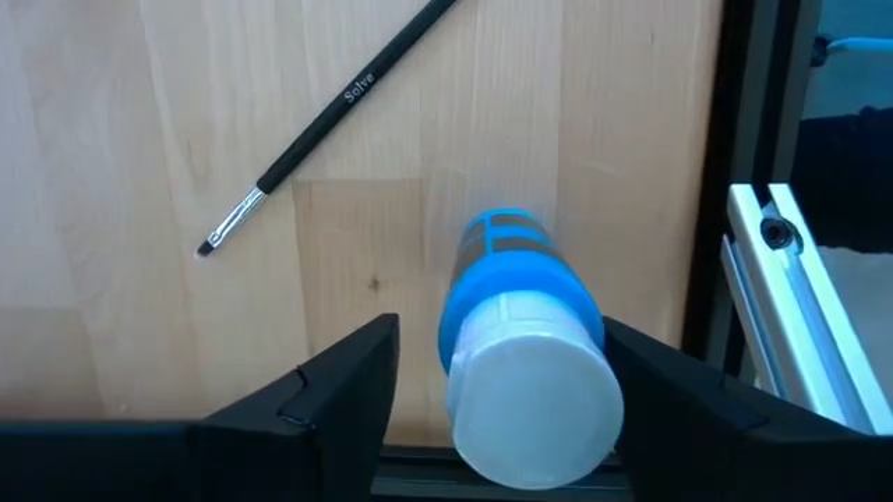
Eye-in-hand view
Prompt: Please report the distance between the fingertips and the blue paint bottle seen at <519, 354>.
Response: Close to 1.8 in.

